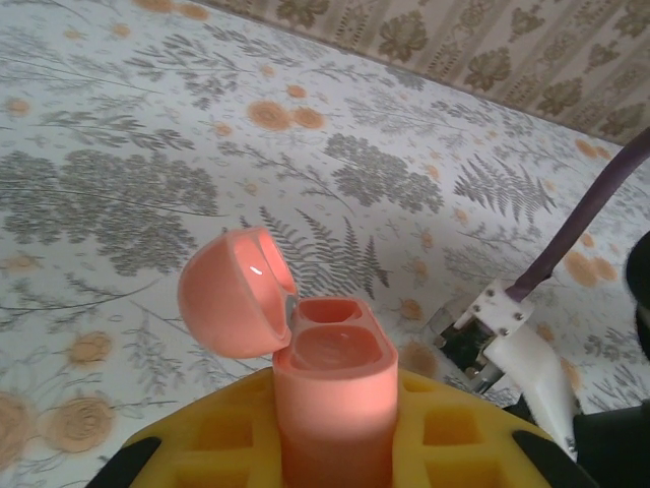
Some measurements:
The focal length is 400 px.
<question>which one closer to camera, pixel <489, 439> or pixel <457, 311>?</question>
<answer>Pixel <489, 439></answer>
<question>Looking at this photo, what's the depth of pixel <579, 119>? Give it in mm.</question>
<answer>653 millimetres</answer>
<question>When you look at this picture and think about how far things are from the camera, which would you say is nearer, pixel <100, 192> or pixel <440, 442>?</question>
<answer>Pixel <440, 442></answer>
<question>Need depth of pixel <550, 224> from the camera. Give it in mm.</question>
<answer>456 millimetres</answer>
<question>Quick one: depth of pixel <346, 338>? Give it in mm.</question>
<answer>71 millimetres</answer>
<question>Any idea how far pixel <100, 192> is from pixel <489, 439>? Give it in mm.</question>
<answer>289 millimetres</answer>
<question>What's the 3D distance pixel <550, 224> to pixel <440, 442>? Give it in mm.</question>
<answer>457 millimetres</answer>
